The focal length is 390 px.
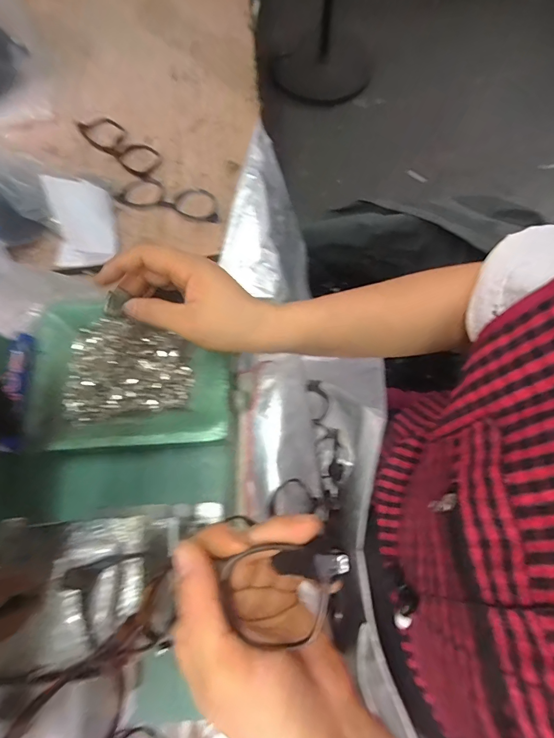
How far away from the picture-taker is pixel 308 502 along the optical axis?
415 millimetres

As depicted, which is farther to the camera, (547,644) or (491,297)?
(491,297)

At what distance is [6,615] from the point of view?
15.4cm

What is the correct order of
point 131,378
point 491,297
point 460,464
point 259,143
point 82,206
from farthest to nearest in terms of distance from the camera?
point 259,143 → point 82,206 → point 131,378 → point 491,297 → point 460,464

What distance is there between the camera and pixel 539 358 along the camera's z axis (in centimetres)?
22.1

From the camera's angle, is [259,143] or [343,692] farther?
[259,143]

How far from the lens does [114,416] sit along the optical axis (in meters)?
0.384

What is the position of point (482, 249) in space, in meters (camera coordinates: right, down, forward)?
(0.689, -0.403, 1.311)

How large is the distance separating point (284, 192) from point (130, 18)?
0.683 m

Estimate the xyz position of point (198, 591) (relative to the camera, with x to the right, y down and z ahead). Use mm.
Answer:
(-38, 108, 190)

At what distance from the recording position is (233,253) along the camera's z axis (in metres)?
0.499

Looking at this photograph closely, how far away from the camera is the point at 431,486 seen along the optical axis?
0.296m

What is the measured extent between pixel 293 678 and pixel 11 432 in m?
0.312

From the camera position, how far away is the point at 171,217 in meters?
0.556

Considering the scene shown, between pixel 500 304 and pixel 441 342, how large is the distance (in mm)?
102

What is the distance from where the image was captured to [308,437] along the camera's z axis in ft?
1.501

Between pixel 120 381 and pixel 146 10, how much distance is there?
3.354ft

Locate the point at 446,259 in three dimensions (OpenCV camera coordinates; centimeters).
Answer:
(58.5, -38.1, 135.0)

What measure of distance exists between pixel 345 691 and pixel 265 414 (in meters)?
0.271

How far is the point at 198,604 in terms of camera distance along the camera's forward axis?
18.7 cm

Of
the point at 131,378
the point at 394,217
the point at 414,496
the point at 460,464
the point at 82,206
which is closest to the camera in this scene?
the point at 460,464

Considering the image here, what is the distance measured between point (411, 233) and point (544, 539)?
1.339 metres

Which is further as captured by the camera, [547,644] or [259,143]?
[259,143]
